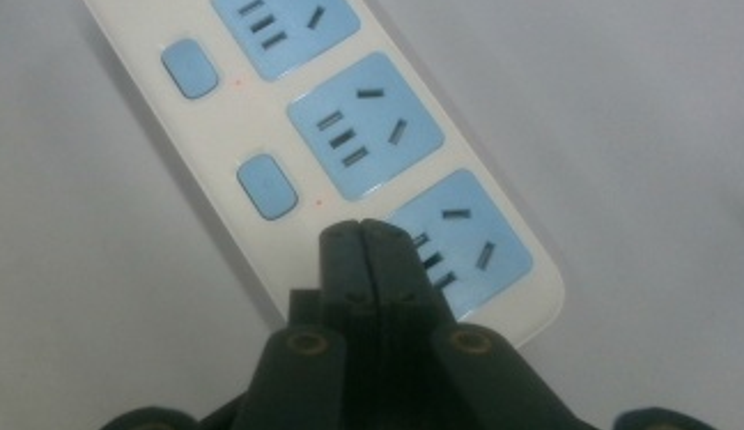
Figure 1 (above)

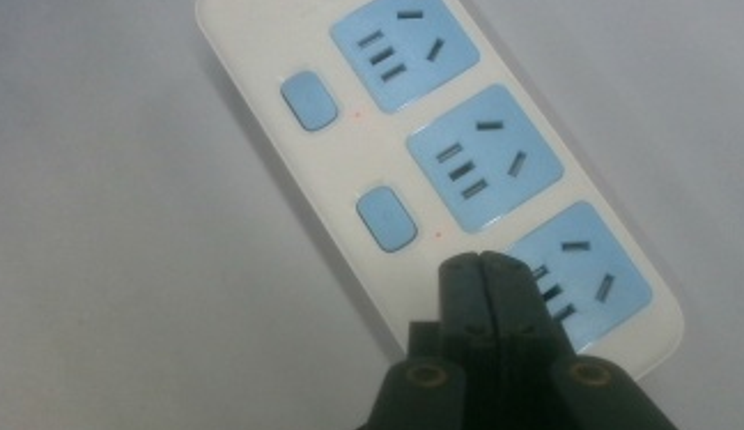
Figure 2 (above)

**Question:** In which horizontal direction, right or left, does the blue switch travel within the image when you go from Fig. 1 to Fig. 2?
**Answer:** Right

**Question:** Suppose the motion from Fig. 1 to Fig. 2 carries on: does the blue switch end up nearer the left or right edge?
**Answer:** Right

